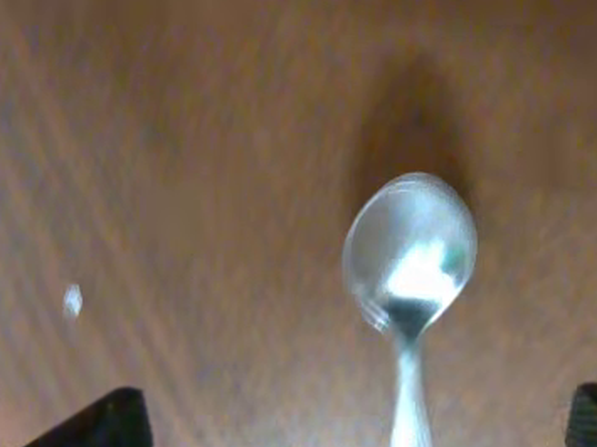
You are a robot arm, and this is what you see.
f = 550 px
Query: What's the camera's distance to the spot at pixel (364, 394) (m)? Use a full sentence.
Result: The spot at pixel (364, 394) has a depth from the camera of 0.135 m.
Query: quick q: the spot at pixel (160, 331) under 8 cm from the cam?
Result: no
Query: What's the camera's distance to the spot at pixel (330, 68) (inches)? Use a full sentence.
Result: The distance between the lens and the spot at pixel (330, 68) is 4.8 in.
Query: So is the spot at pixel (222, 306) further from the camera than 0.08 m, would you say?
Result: yes
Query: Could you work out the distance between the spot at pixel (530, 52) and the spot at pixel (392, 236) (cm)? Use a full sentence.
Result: The estimated distance from the spot at pixel (392, 236) to the spot at pixel (530, 52) is 5.1 cm.
